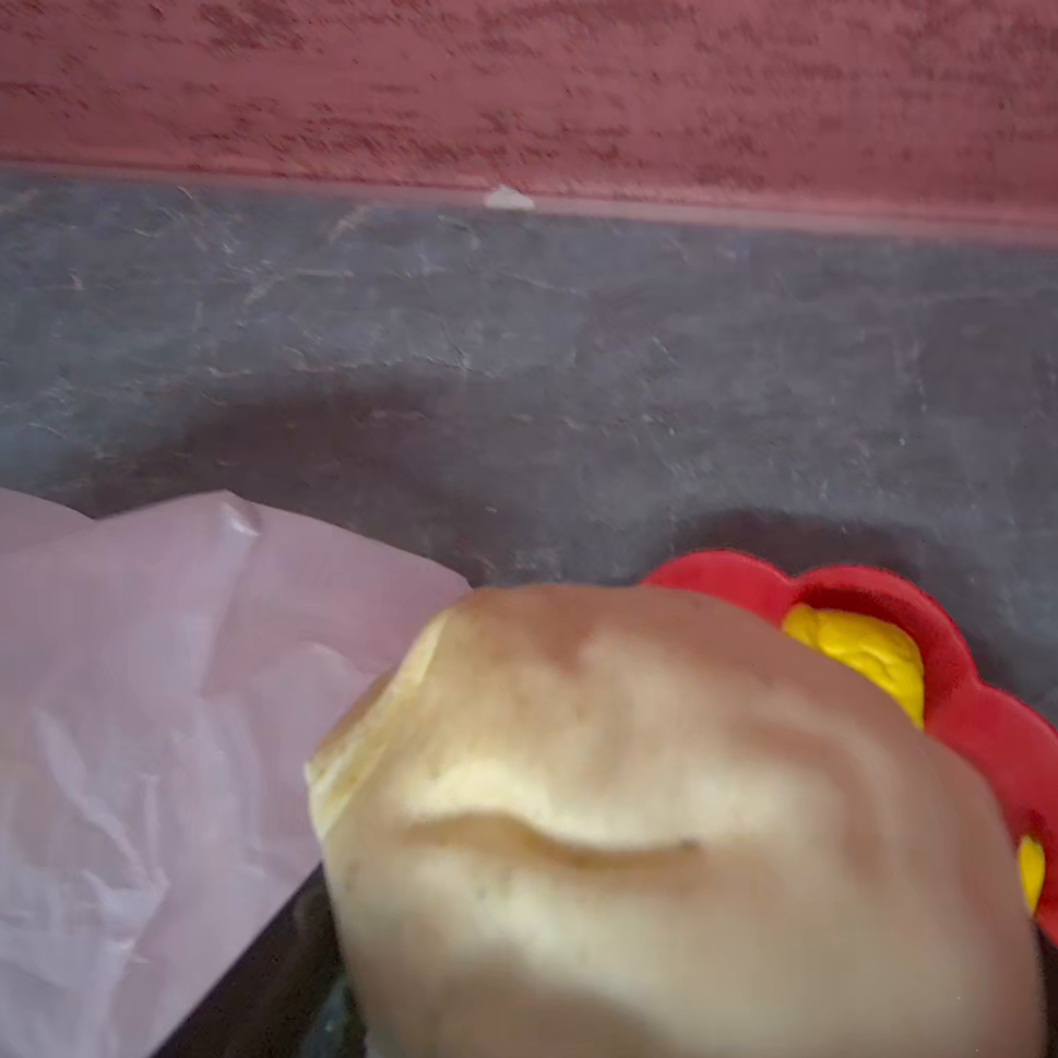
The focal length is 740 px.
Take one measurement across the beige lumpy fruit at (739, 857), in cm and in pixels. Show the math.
Physical span ~ 7.0 cm
Opposite edges: (325, 857), (1010, 857)
Span in the image = 1010 - 325 = 685 px
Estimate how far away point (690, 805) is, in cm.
6.9
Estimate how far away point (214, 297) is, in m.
0.507
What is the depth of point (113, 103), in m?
0.548
